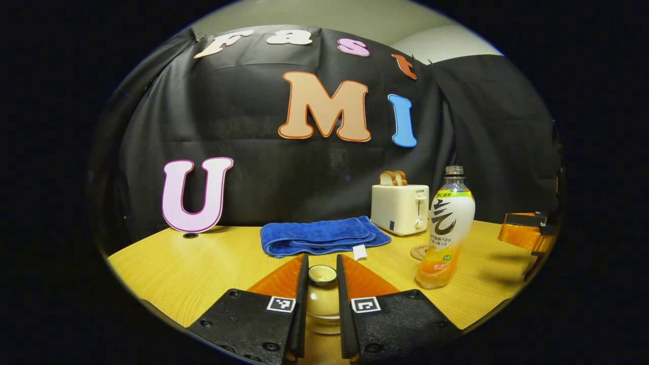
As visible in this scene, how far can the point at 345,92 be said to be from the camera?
54.6 centimetres

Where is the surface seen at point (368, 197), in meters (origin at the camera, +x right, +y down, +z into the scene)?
(0.171, 0.065, 0.616)

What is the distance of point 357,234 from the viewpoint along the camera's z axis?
40.5cm

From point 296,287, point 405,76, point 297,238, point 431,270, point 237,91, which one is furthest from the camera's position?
point 405,76

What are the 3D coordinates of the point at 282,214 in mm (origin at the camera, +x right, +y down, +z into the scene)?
(-153, 130, 556)

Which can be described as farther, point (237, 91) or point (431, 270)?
point (237, 91)

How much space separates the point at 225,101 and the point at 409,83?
0.906 m

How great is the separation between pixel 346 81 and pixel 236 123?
0.474 m

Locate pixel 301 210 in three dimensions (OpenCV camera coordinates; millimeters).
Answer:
(-84, 112, 572)

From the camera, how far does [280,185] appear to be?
1.780 ft

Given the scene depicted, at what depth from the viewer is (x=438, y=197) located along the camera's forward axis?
165 mm

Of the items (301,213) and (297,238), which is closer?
(297,238)

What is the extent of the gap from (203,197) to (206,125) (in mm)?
296

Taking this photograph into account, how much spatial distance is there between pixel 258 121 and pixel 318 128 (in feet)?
0.699

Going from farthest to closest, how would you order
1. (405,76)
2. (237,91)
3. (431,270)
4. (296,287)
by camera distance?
(405,76) → (237,91) → (431,270) → (296,287)

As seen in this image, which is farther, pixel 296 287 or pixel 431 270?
pixel 431 270

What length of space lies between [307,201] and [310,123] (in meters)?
0.310

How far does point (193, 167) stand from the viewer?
17.43 inches

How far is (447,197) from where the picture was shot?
0.149 m

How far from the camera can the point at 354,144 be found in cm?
58.6

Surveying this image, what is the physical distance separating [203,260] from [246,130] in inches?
18.35

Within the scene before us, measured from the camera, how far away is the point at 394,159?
63.0 cm

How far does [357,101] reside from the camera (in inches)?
22.14
